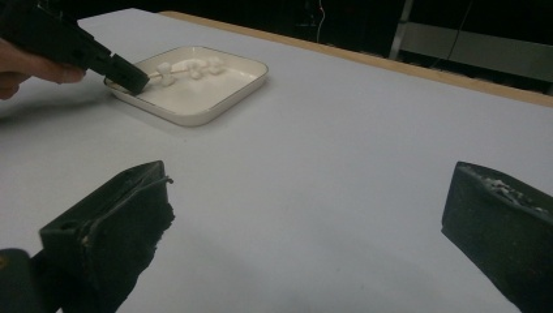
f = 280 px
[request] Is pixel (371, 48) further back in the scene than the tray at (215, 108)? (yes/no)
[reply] yes
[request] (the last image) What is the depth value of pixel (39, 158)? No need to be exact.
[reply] 239 mm
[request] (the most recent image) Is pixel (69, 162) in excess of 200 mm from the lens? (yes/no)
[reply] yes
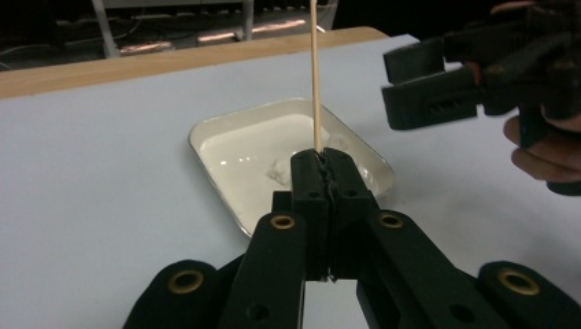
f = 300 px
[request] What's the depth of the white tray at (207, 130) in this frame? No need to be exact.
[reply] 286 mm
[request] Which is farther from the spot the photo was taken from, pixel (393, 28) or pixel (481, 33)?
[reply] pixel (393, 28)
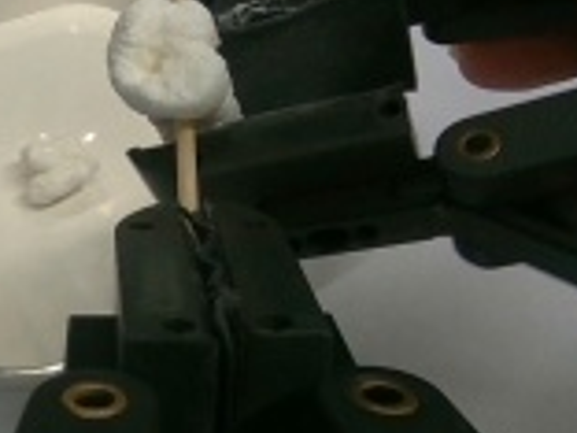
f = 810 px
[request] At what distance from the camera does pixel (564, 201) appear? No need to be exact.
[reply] 103 mm
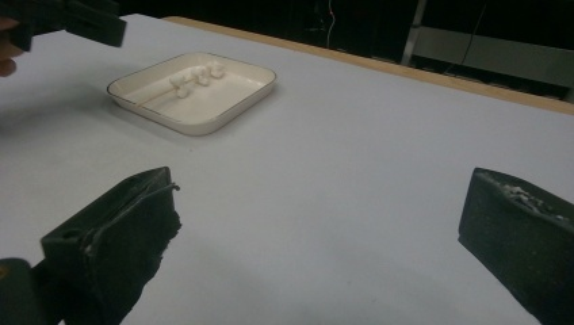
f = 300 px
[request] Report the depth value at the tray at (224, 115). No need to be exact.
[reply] 283 mm
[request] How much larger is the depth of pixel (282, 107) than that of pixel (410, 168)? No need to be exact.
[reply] 77 mm
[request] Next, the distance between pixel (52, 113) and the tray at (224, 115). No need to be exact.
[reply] 191 mm
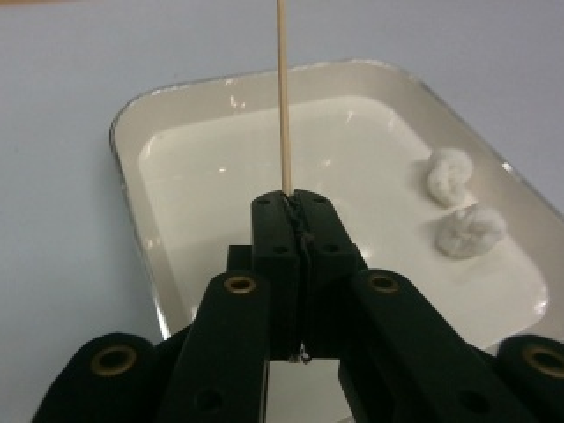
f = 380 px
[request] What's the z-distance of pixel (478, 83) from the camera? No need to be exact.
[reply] 239 mm
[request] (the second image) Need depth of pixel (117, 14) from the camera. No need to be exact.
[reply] 1675 mm
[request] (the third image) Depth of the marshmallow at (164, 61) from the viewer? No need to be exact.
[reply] 98 mm
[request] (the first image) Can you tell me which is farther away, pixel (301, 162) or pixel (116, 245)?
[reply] pixel (301, 162)
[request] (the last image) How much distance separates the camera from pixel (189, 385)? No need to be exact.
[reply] 50 mm
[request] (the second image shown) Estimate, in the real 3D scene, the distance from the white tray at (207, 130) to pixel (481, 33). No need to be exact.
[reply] 230 mm
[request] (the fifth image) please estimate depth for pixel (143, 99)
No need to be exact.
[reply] 158 mm
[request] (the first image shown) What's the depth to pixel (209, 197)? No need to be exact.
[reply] 212 mm
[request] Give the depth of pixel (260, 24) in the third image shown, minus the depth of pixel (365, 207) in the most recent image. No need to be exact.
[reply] -32 mm
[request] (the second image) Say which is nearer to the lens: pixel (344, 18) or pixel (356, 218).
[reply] pixel (356, 218)
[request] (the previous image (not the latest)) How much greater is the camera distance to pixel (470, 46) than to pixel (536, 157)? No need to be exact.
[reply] 1170 mm
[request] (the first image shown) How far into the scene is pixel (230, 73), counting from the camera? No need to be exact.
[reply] 376 mm
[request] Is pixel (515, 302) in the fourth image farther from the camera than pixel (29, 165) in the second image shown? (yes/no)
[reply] no
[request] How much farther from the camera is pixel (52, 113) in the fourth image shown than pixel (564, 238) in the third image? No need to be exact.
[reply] 208 mm
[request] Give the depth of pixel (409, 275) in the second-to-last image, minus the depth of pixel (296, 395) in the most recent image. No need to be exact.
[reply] 62 mm
